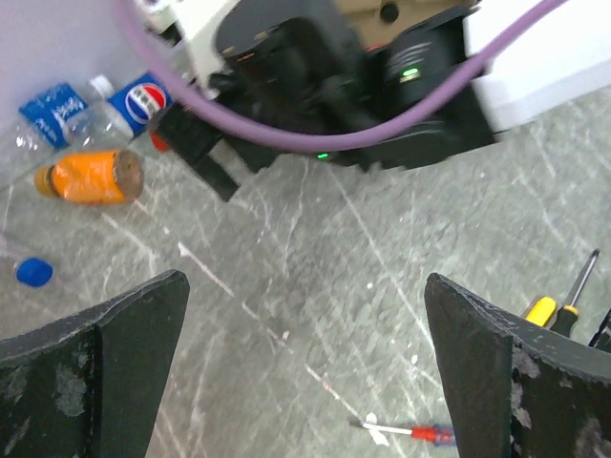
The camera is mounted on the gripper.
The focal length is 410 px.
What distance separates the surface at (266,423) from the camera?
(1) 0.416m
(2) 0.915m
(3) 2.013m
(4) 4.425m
1
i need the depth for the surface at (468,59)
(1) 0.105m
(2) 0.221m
2
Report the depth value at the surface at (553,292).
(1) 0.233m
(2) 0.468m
2
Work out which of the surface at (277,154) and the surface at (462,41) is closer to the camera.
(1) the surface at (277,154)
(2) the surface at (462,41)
2
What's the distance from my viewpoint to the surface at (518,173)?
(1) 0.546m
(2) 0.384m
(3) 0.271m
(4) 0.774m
1
